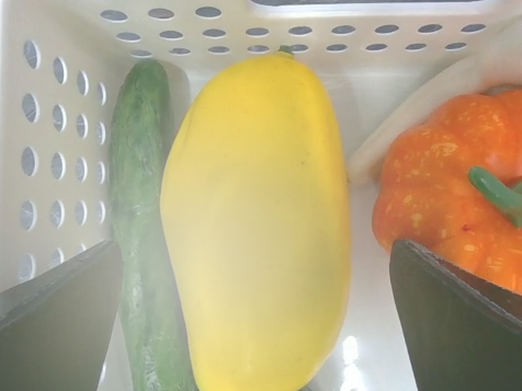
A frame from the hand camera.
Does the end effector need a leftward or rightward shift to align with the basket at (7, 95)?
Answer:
left
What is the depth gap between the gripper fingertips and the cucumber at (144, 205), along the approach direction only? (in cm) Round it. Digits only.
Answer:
2
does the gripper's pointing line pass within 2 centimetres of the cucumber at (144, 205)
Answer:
no
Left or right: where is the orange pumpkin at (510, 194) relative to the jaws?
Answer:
right
